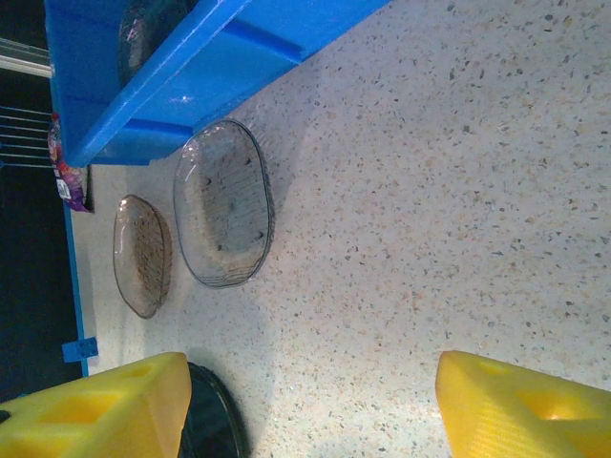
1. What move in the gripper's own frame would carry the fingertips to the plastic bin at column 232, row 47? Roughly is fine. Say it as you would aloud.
left five centimetres / up seven centimetres / forward eighteen centimetres
